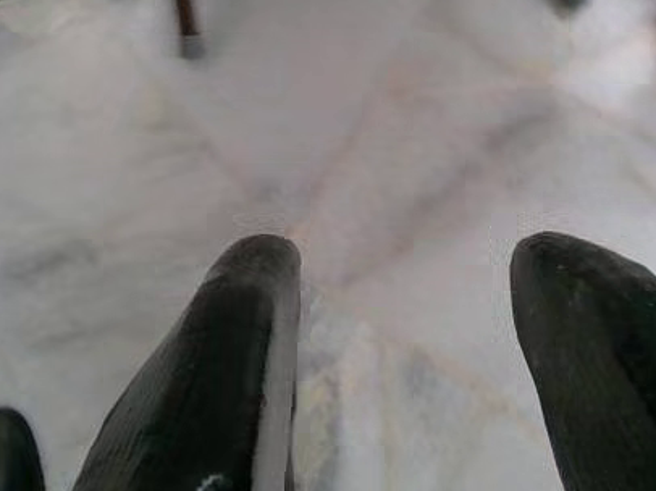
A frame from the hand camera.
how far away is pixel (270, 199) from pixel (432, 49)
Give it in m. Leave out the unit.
0.238
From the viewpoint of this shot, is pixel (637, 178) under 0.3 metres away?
No
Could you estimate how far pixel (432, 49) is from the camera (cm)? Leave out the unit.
69.6
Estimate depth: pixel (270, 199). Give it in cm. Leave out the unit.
68.2
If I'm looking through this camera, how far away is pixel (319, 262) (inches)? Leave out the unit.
26.7
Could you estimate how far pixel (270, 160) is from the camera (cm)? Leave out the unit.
68.4
